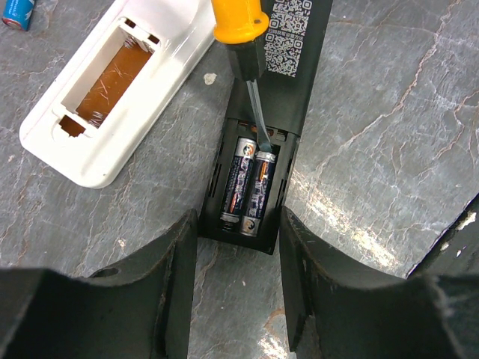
Prompt: If you push the blue battery at x=22, y=13 sideways from its right side, as seen from the camera, does it move toward the gripper or away from the gripper?
Response: away from the gripper

Prompt: Suppose someone stood far beyond both objects, looking straight back toward the camera. Which would be nearer to them, the screwdriver at x=242, y=22 or the blue battery at x=22, y=13?
Response: the blue battery

Prompt: Which way should the wrist shift in the image, right or left, to go from hovering above the screwdriver at x=242, y=22 to hovering above the blue battery at x=22, y=13?
Response: left

Prompt: Which would a lidar pulse from the camera bounce back from sooner: the screwdriver at x=242, y=22 or the blue battery at x=22, y=13?
Response: the screwdriver

